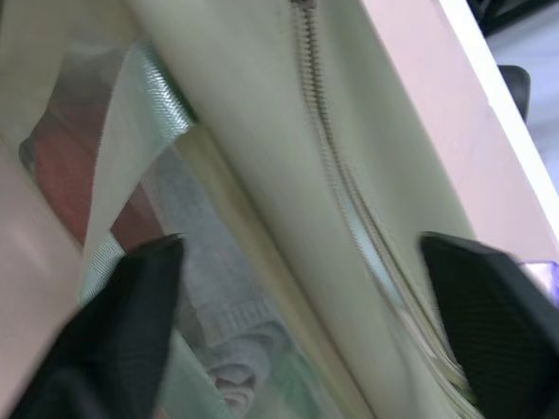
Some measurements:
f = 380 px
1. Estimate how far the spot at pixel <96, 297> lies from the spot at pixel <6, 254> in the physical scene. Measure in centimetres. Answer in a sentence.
The segment joining the spot at pixel <6, 254> and the spot at pixel <96, 297> has a length of 14 cm.
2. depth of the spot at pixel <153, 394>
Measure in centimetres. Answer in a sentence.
The spot at pixel <153, 394> sits 8 cm from the camera.
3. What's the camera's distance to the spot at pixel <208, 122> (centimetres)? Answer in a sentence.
The camera sees the spot at pixel <208, 122> at a depth of 8 cm.
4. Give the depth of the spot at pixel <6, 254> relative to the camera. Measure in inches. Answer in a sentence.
The camera is separated from the spot at pixel <6, 254> by 7 in.
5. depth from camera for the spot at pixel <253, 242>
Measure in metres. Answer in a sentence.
The distance from the camera to the spot at pixel <253, 242> is 0.09 m.
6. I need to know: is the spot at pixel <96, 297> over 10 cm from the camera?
No
